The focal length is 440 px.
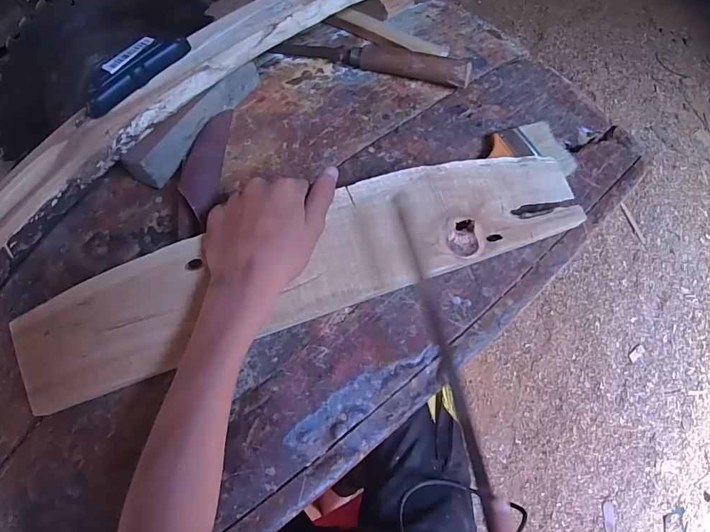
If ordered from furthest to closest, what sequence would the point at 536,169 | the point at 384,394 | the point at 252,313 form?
the point at 536,169 > the point at 384,394 > the point at 252,313

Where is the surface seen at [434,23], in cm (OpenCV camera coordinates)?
(9.8, -31.2, 49.0)

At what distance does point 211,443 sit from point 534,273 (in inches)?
11.09

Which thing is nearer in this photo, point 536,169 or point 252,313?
point 252,313

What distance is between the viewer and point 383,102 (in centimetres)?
42.1

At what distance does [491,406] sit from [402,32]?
0.861 metres

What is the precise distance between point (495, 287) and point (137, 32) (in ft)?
1.421

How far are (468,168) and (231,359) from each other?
240 mm

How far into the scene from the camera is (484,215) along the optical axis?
339 millimetres

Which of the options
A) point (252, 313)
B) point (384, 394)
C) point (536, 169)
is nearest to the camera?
point (252, 313)

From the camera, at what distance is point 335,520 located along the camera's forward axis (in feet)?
1.625

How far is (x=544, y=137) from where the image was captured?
39.7cm

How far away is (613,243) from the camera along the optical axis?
1184 mm

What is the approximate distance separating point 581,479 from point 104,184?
1176 mm

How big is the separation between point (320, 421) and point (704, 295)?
4.959 ft

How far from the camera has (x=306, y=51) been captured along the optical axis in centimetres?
45.4

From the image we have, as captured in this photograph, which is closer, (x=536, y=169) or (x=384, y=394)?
(x=384, y=394)

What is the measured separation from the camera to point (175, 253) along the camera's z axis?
0.308 m

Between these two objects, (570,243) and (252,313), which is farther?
(570,243)

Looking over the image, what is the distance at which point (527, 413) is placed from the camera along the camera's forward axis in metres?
0.993

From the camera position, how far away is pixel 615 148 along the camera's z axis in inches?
16.44

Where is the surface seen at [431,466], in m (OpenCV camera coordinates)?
(0.088, 0.225, 0.455)

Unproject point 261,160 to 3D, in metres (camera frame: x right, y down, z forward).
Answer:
(-0.085, -0.098, 0.387)
